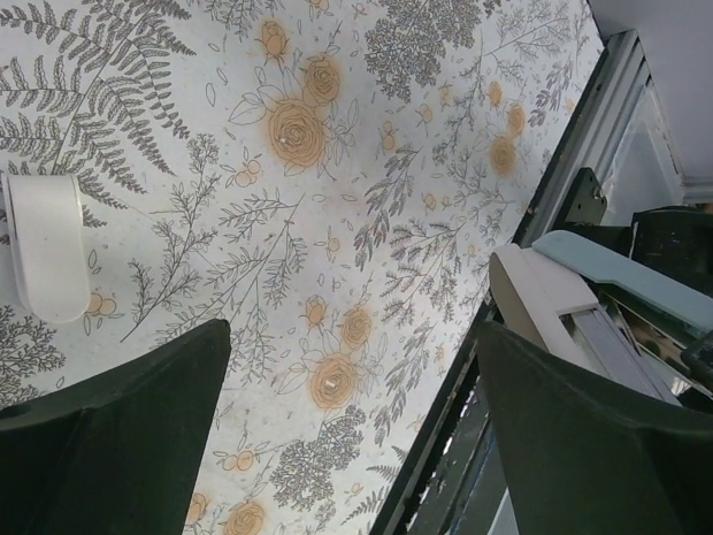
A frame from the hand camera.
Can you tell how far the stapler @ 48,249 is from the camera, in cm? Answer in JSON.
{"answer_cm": 18.3}
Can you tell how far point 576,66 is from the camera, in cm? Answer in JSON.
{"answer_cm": 48.8}
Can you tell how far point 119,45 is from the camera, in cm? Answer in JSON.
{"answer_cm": 22.3}
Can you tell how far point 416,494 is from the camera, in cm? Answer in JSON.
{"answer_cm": 39.1}
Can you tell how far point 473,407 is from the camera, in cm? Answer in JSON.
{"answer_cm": 42.3}
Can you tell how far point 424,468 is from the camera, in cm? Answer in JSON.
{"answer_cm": 39.9}
